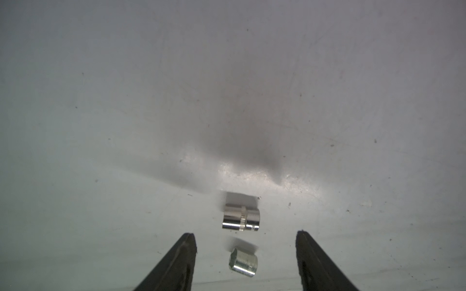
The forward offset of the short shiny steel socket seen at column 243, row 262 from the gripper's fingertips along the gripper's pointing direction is 1.7 cm.
